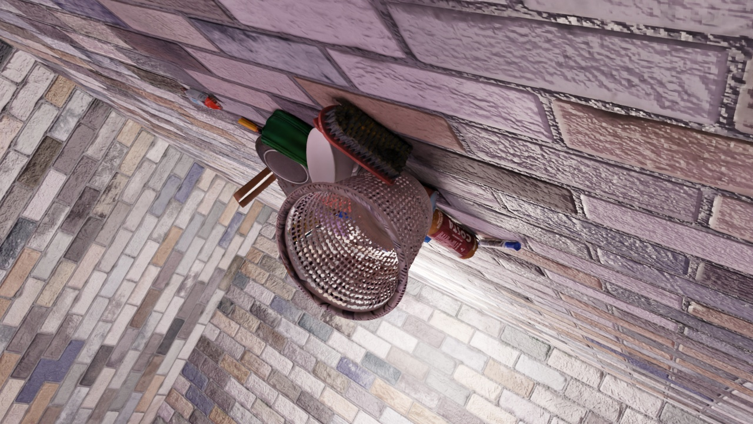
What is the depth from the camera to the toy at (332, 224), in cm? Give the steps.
Edge pixels: (316, 217), (350, 217)
Physical size across the view ≈ 8.5 cm
Size in the image = 350 - 316 = 34 px
Focal length ≈ 540 px
Distance from the camera = focal length × physical size / size in the image = 540 × 8.5 / 34 = 135.0 cm
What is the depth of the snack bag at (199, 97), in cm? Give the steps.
Edge pixels: (183, 92), (222, 106)
Physical size across the view ≈ 9.1 cm
Size in the image = √((222 - 183)² + (106 - 92)²) = 41 px
Distance from the camera = focal length × physical size / size in the image = 540 × 9.1 / 41 = 119.9 cm
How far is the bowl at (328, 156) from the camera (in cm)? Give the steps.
Edge pixels: (315, 127), (315, 182)
Physical size across the view ≈ 9.5 cm
Size in the image = 182 - 127 = 55 px
Distance from the camera = focal length × physical size / size in the image = 540 × 9.5 / 55 = 93.3 cm
